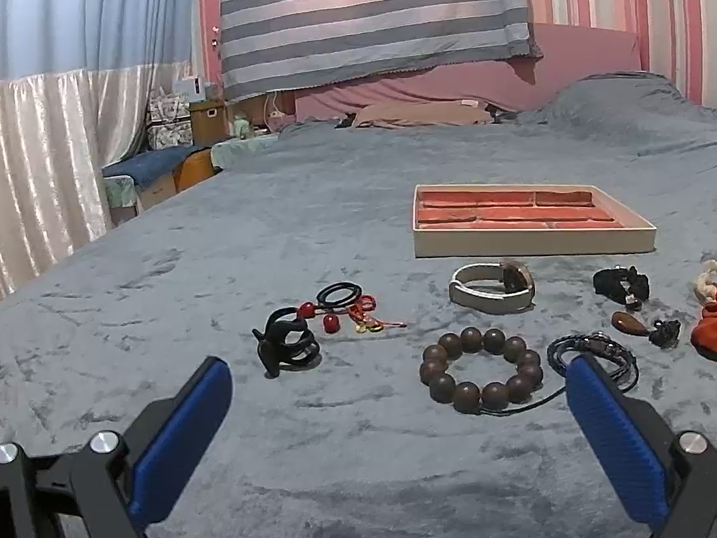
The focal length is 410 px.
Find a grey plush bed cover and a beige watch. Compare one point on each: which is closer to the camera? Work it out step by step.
Grey plush bed cover: pixel (349, 518), depth ≈ 18.0 cm
Beige watch: pixel (518, 284), depth ≈ 38.6 cm
Comparison: 18.0 < 38.6
Answer: grey plush bed cover
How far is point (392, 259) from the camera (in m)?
0.504
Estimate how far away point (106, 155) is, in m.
1.768
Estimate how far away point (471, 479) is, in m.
0.199
